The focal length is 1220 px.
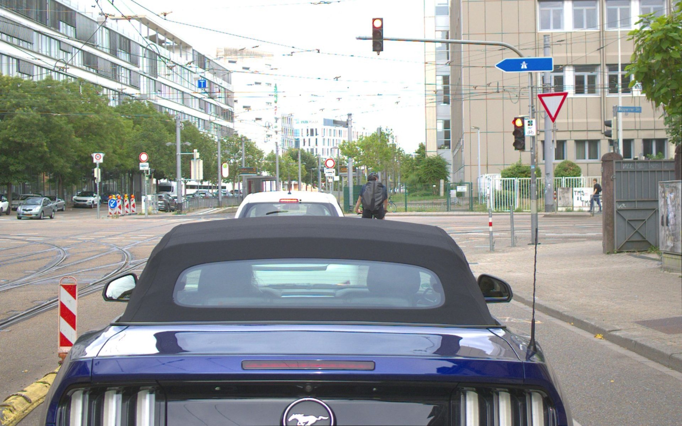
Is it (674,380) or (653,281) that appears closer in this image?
(674,380)

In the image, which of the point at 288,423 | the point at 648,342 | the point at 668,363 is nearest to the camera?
the point at 288,423

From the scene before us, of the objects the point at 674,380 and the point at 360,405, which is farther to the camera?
the point at 674,380

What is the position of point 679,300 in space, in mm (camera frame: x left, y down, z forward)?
(-4233, 1130, 15111)

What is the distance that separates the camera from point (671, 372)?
10.5 metres

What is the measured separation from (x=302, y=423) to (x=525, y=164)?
71.5 metres

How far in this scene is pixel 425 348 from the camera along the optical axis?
160 inches

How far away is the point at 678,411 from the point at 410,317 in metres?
4.81

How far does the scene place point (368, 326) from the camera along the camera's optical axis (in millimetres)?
4150

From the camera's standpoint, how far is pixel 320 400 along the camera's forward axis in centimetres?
361

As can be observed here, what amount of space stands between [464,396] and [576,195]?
66551 mm

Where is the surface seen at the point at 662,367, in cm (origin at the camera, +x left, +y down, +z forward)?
(-284, 139, 1069)

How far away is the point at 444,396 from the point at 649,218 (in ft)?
67.8

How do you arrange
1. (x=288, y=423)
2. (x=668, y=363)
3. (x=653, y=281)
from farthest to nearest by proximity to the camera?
(x=653, y=281)
(x=668, y=363)
(x=288, y=423)

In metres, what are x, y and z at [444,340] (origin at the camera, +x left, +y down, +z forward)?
(-0.36, 0.45, 4.12)

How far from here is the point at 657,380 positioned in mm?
9898

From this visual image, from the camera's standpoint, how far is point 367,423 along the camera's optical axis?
360 centimetres

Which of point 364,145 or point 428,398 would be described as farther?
point 364,145

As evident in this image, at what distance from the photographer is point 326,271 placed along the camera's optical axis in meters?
4.50

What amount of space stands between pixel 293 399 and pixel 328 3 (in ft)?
79.4

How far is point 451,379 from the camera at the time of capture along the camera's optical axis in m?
3.68

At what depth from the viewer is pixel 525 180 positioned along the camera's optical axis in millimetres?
73773

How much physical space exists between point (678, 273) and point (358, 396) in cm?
1590
